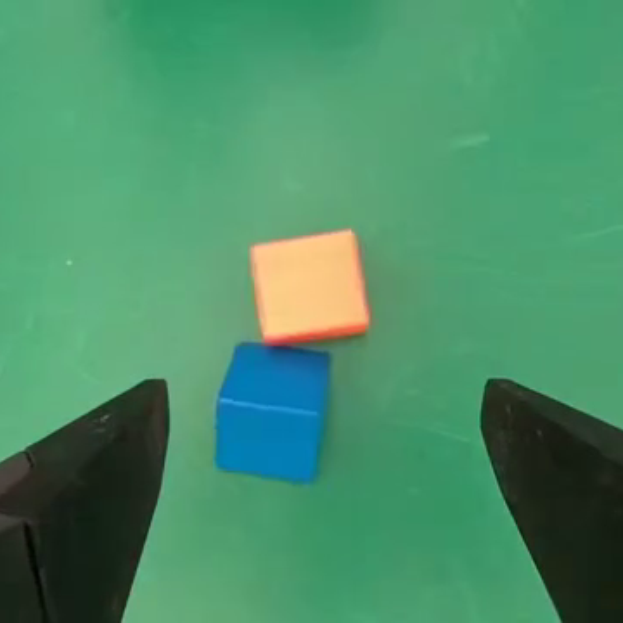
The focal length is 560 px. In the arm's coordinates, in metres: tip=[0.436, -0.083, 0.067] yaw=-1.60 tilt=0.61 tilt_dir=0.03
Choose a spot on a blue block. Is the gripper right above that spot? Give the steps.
Blue block: pixel (274, 395)
Spot straight below the gripper: (318, 429)
Gap right in the image ≈ -0.012 m
Gap up in the image ≈ 0.010 m
Image right, in the arm's axes = (cos(yaw), sin(yaw)) = (cos(-1.60), sin(-1.60)) = (-0.029, -1.000)
Image up, in the arm's axes = (-sin(yaw), cos(yaw)) = (1.000, -0.029)
Move = gap right × image right + gap up × image up = -0.012 × (-0.029, -1.000) + 0.010 × (1.000, -0.029) = (0.010, 0.012) m
Target = tip + move = (0.436, -0.083) + (0.010, 0.012) = (0.446, -0.071) m
Length of the move = √(0.010² + 0.012²) = 0.016 m
Lined up (within 0.02 m)? 0.016 < 0.02, so yes
